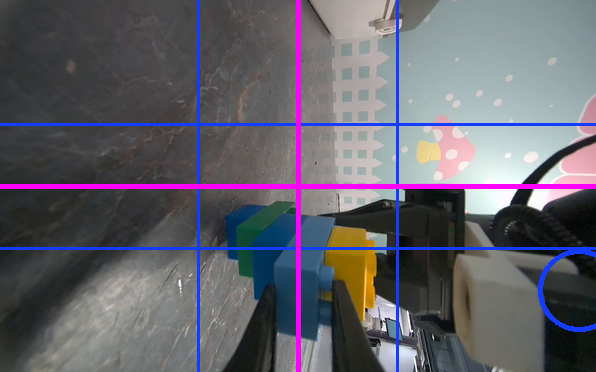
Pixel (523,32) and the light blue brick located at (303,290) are 30 inches apart.
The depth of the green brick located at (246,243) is 5 inches.
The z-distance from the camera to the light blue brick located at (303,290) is 3 inches.
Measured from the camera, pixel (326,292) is 3 inches away.
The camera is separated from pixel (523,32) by 19 inches.
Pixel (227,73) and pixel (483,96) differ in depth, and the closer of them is pixel (227,73).
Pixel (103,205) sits 3 inches from the camera.
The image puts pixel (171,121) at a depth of 4 inches.
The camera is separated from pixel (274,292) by 3 inches.
